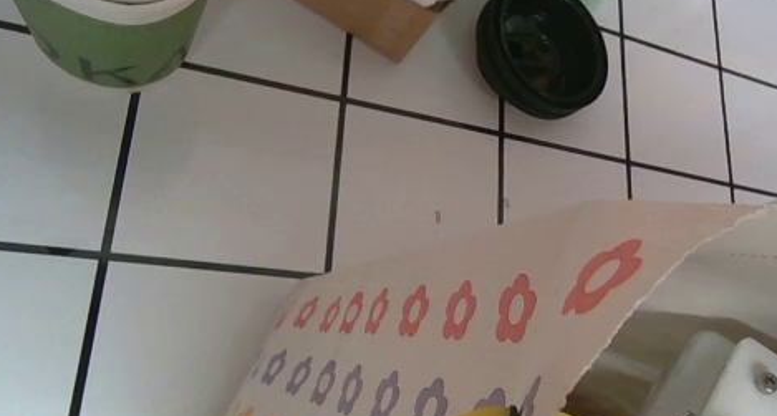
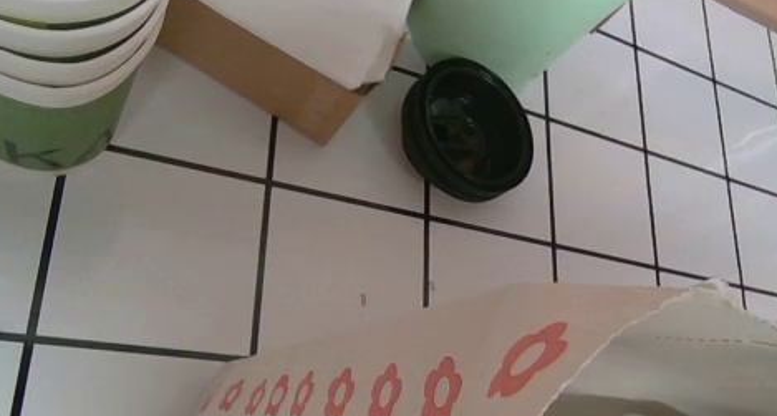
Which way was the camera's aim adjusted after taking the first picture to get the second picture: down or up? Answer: up
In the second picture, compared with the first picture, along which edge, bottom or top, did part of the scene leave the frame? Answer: bottom
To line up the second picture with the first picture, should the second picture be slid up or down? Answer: up
